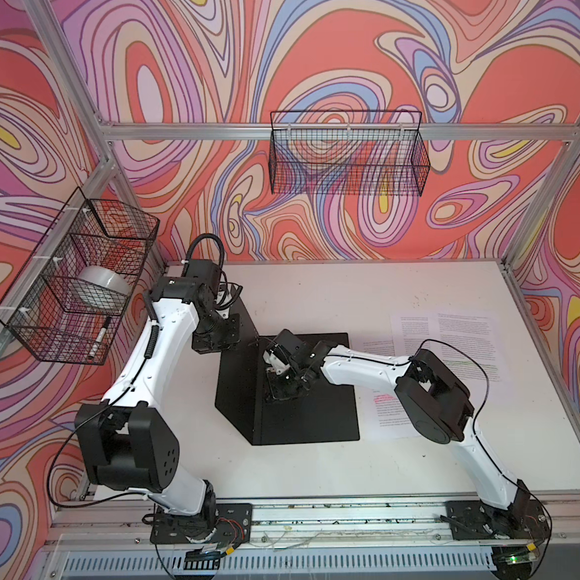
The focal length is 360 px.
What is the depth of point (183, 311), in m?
0.544
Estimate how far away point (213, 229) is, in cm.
117.7
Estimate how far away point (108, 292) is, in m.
0.716
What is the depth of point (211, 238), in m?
0.735
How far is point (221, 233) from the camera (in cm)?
119.2
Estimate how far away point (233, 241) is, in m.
1.212
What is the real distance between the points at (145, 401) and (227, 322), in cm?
31.3
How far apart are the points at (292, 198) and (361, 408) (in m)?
0.633
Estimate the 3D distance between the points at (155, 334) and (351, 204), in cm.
77.2
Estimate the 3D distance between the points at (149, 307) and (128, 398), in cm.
14.2
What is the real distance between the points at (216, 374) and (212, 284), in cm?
17.6
